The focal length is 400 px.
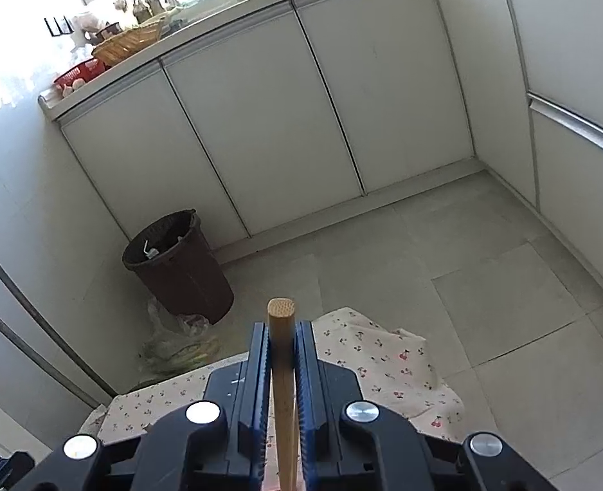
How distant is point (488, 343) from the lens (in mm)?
773

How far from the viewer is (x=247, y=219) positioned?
50.54 inches

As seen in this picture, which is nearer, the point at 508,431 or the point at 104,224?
the point at 508,431

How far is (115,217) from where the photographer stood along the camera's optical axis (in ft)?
4.045

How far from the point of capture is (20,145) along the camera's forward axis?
85.5 centimetres

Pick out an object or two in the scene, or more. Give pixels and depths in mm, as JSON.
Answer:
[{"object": "single wooden chopstick", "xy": [284, 392], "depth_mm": 125}]

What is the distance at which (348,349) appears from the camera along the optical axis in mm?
574

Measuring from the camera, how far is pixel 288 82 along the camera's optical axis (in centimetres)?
104.5

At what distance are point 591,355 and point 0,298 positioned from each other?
124.5 centimetres

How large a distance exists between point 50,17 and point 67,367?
1245 millimetres

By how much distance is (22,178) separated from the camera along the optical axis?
84.1 centimetres

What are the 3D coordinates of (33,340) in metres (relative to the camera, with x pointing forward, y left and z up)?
(0.727, 0.601, -0.217)

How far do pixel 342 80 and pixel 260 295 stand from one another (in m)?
0.684

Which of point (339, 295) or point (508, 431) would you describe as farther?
point (339, 295)

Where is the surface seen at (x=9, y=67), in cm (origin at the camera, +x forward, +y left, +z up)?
(84.0, 84.7, 51.9)

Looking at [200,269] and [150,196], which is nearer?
[200,269]

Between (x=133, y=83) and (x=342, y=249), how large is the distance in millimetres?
809

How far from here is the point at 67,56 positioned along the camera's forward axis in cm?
117.2
